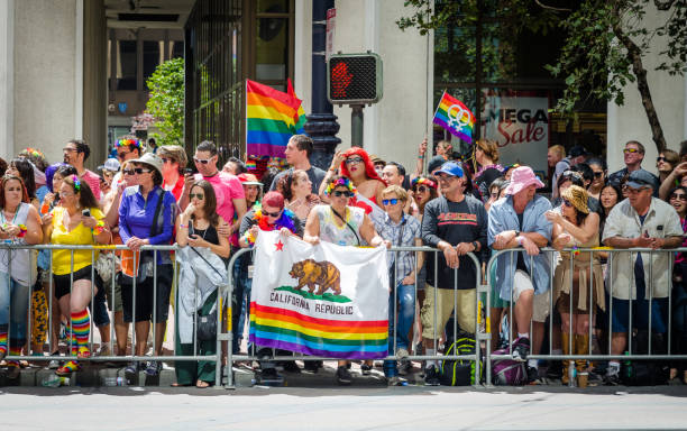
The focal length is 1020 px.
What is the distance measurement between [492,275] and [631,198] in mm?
1558

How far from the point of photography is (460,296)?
384 inches

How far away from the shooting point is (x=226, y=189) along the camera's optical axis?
35.0 feet

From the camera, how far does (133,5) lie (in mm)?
34094

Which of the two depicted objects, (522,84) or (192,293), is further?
(522,84)

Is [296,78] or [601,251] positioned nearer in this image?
[601,251]

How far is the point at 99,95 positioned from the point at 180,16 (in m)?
15.8

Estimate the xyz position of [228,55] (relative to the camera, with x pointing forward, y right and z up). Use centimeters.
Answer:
(2336, -262, 365)

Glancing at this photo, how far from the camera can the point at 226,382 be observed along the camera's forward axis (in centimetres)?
952

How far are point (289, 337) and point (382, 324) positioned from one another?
0.87 metres

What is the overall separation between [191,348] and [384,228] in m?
2.21

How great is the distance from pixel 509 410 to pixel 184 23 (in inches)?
1276

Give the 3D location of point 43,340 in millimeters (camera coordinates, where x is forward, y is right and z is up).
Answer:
(9812, -2875, -1198)

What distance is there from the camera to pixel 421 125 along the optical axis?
17.6m

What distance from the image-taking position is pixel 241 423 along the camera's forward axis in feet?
25.9

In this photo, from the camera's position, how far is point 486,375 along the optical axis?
9609 millimetres

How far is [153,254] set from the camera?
9.67m

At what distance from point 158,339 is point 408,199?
114 inches

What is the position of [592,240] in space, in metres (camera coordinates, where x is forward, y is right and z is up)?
(10.00, 2.43, -0.25)

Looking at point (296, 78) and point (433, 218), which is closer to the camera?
point (433, 218)

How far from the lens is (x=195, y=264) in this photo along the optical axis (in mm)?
9484
